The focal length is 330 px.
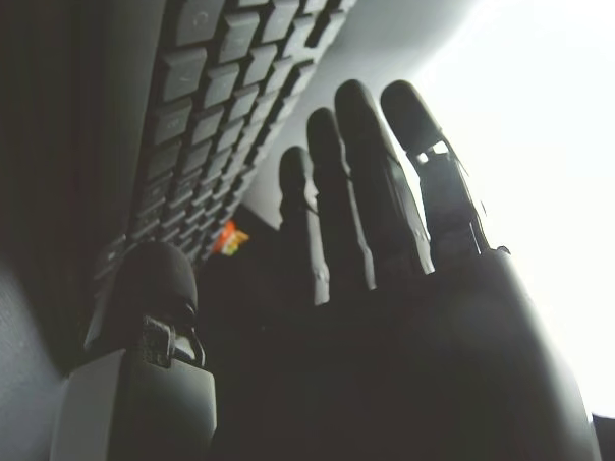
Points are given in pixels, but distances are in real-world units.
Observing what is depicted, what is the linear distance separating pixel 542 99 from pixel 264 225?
385mm

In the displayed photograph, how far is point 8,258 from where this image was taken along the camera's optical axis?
0.129 m

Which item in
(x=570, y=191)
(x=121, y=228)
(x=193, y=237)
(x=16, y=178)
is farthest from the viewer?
(x=570, y=191)

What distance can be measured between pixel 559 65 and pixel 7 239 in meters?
0.418

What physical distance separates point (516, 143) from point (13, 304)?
1.421 ft

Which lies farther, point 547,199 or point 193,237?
point 547,199

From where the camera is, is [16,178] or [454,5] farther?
[454,5]

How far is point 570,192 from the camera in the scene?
36.7 centimetres

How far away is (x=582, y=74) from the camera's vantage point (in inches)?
11.85

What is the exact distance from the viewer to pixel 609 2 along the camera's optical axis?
0.869 ft

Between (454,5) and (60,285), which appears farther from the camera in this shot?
(454,5)

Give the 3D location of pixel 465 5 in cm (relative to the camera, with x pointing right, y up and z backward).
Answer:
(14.2, 20.2, -29.7)

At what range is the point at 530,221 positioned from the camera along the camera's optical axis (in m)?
0.403

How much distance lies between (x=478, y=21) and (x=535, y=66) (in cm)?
7.1

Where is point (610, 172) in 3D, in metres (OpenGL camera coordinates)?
(0.328, 0.063, -0.341)

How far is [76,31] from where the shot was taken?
0.070 m

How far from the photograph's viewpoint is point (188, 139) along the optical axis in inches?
5.23

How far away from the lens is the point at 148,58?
0.085 metres

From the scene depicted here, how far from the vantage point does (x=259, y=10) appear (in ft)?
0.350

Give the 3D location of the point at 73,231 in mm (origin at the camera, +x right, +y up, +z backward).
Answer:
(-85, 0, -126)

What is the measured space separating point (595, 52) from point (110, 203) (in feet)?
1.310

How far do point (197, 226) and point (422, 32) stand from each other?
27.8cm

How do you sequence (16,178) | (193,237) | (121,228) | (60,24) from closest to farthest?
1. (60,24)
2. (16,178)
3. (121,228)
4. (193,237)
